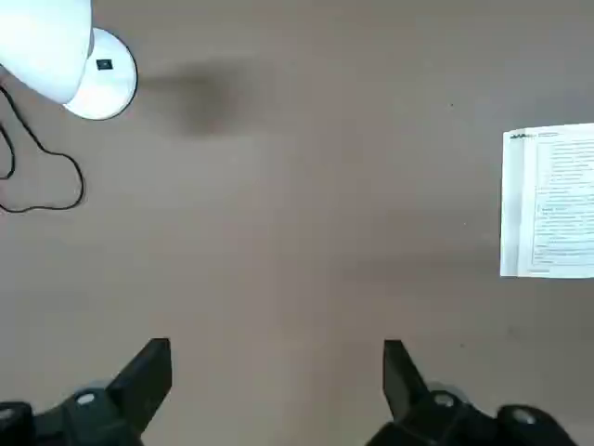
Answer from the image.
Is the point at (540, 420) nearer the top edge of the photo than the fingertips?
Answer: no
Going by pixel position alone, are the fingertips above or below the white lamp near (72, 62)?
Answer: below
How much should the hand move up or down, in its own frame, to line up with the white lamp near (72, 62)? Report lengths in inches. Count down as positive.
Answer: -6.9
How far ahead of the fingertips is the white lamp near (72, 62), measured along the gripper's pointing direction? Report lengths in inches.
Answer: 6.9
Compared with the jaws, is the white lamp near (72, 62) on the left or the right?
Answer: left
